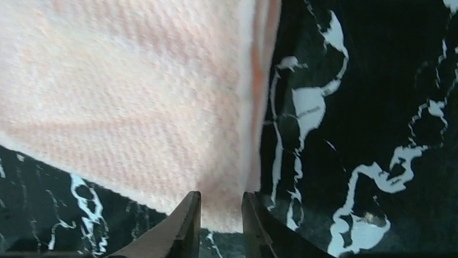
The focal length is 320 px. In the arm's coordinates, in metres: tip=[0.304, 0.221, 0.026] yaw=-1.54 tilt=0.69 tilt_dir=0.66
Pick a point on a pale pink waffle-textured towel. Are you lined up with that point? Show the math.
Pale pink waffle-textured towel: at (118, 70)
Spot straight below the gripper: (228, 193)
Error right in the picture ≈ -0.058 m
Error up in the picture ≈ 0.057 m
Picture right, in the arm's axes = (cos(yaw), sin(yaw)) = (cos(-1.54), sin(-1.54)) = (0.031, -1.000)
Picture up, in the arm's axes = (-sin(yaw), cos(yaw)) = (1.000, 0.031)
Move = error right × picture right + error up × picture up = -0.058 × (0.031, -1.000) + 0.057 × (1.000, 0.031) = (0.055, 0.060) m
Target = tip + move = (0.304, 0.221) + (0.055, 0.060) = (0.359, 0.281) m
Length of the move = √(0.055² + 0.060²) = 0.081 m
Lined up (within 0.02 m)? 0.081 ≥ 0.02, so no
